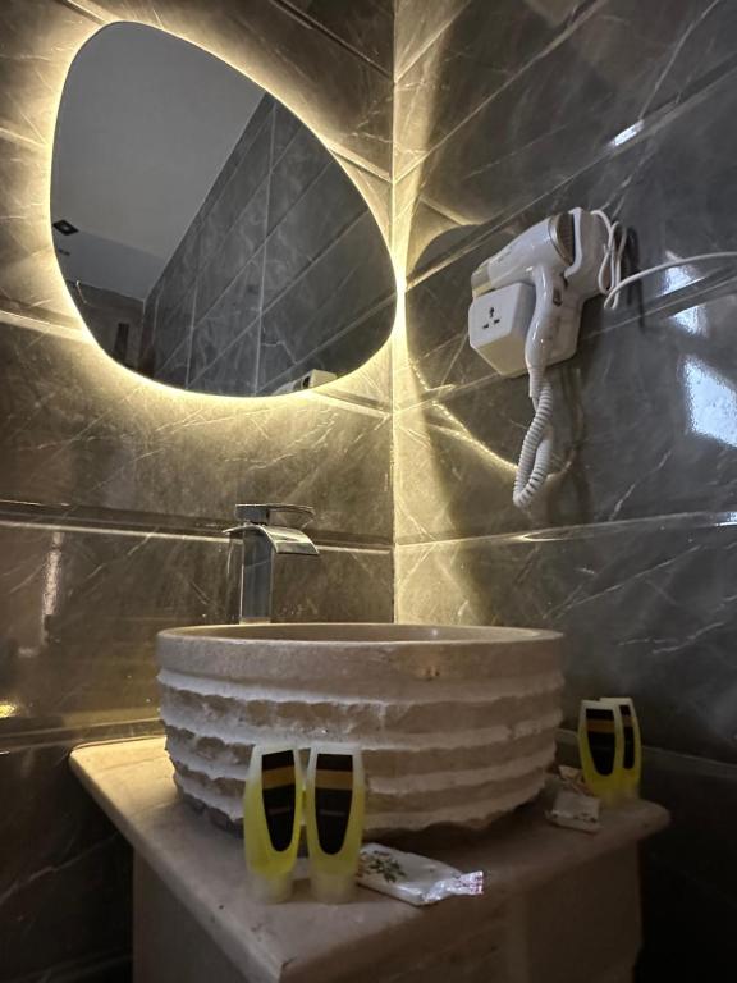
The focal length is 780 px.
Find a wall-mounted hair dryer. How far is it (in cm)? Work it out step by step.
Pixel: (540, 316)
Edges: (515, 503), (561, 214)
Apparent size = sqrt((561 - 515)**2 + (503 - 214)**2) = 293 px
True size ~ 37.9 cm
Depth = focal length * true size / apparent size = 780 * 37.9 / 293 = 100.9 cm
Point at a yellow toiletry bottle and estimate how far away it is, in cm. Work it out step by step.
Pixel: (273, 819)
Edges: (270, 903), (275, 746)
Apparent size = sqrt((275 - 270)**2 + (903 - 746)**2) = 157 px
True size ~ 11.8 cm
Depth = focal length * true size / apparent size = 780 * 11.8 / 157 = 58.6 cm
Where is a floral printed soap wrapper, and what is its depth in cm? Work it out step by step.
Pixel: (413, 876)
Edges: (358, 865), (483, 890)
Apparent size = sqrt((483 - 358)**2 + (890 - 865)**2) = 127 px
True size ~ 9.6 cm
Depth = focal length * true size / apparent size = 780 * 9.6 / 127 = 59.0 cm
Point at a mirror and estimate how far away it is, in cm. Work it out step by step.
Pixel: (210, 225)
Edges: (74, 59), (335, 376)
Apparent size = sqrt((335 - 74)**2 + (376 - 59)**2) = 411 px
True size ~ 61.4 cm
Depth = focal length * true size / apparent size = 780 * 61.4 / 411 = 116.5 cm
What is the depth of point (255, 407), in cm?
117.3
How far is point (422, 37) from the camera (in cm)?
138.8
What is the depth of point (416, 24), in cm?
141.1
